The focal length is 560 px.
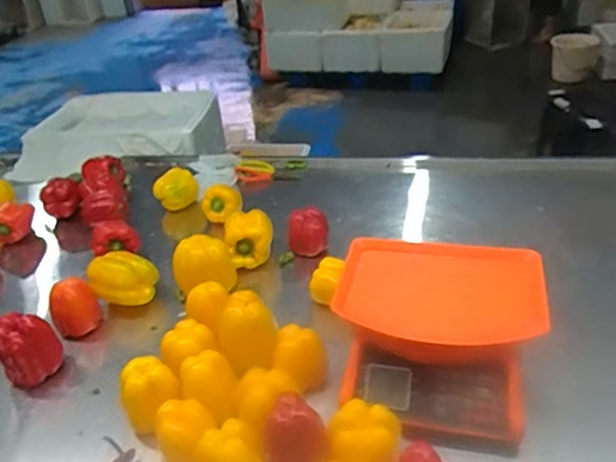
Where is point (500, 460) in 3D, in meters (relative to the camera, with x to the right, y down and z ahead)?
(0.239, 0.284, 0.693)

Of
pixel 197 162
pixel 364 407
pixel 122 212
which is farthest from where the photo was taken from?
pixel 197 162

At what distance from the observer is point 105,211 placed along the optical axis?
1.19 m

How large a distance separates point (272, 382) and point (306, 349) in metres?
0.08

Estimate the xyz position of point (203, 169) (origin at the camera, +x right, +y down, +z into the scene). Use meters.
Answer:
(-0.252, -0.149, 1.347)

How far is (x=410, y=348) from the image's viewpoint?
2.394ft

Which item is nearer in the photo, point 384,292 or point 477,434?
point 477,434

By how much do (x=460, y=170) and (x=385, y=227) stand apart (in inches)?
8.75

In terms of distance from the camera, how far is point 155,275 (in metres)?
0.98

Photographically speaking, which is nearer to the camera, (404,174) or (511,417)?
(511,417)

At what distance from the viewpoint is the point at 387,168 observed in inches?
49.98

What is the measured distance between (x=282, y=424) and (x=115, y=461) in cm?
24.1

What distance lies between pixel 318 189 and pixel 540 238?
48.1 cm

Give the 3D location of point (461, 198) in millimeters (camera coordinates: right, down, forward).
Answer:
(310, -65, 1132)

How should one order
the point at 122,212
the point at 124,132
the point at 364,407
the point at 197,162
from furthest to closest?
the point at 124,132 → the point at 197,162 → the point at 122,212 → the point at 364,407

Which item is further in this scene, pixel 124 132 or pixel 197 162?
pixel 124 132

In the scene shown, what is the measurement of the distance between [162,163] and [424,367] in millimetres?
1001

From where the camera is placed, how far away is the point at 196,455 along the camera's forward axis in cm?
64.6

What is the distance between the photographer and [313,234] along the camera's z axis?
3.393ft

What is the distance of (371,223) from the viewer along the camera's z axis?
1.15 m

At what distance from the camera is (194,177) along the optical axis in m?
1.32

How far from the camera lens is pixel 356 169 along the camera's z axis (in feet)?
4.25

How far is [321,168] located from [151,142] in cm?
54.3
